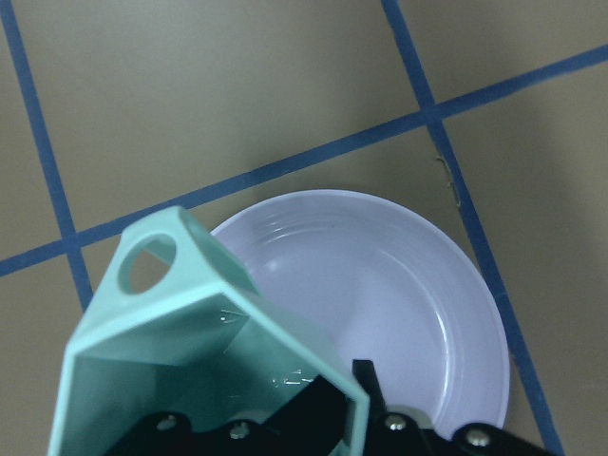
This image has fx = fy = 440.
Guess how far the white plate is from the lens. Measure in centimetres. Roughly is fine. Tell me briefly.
The estimated depth of the white plate from the camera is 26 cm.
